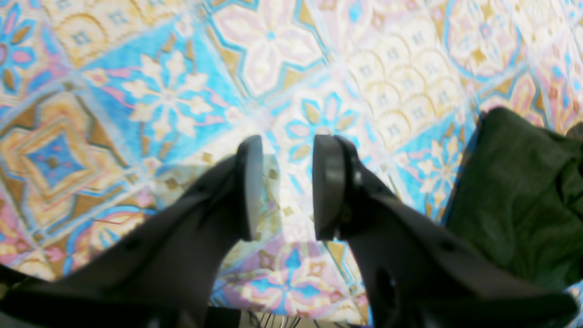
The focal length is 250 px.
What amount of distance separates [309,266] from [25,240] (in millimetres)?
217

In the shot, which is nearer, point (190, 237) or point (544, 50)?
point (190, 237)

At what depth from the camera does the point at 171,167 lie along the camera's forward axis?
0.189m

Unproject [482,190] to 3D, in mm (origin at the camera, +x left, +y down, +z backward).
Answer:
(-167, 22, -220)

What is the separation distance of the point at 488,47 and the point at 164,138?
0.297 m

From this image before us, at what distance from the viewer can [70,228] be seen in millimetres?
183

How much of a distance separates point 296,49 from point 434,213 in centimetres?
19.3

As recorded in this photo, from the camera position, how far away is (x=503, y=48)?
231 millimetres

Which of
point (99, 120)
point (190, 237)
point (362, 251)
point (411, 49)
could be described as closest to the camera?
point (190, 237)

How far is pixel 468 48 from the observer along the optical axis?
22.5 cm

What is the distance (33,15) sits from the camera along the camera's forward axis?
0.553ft

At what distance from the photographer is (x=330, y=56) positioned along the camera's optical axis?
20.4 centimetres

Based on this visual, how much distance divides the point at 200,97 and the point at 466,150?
0.242 m

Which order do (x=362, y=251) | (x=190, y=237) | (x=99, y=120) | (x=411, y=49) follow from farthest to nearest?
1. (x=411, y=49)
2. (x=99, y=120)
3. (x=362, y=251)
4. (x=190, y=237)

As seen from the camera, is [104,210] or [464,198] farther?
[464,198]

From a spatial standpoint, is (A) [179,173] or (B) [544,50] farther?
(B) [544,50]

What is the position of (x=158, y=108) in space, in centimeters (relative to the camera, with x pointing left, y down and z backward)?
(10.4, -4.3, -18.5)

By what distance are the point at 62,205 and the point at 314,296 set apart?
0.691 feet

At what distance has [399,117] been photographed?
0.220 metres

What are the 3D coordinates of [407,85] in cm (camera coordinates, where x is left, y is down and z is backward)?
(-9.9, -7.1, -21.8)

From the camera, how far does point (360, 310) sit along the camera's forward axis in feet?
0.743

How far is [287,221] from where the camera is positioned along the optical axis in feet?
0.685

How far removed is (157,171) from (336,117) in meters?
0.148
